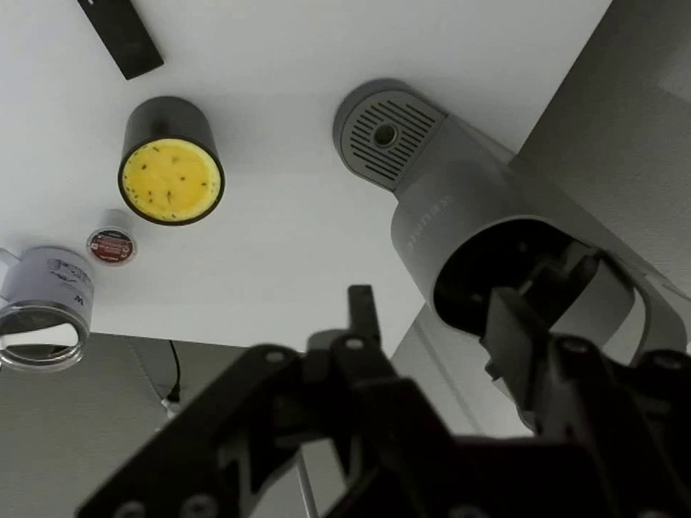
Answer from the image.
camera depth of the small pod at (112, 244): 55.0 centimetres
closer: the yellow-topped dark can at (170, 169) or pixel (299, 239): The yellow-topped dark can at (170, 169)
the lidded mug at (51, 288) depth from viewpoint: 53.1 centimetres
distance between pixel (204, 222) and the small pod at (112, 244): 10.6 centimetres
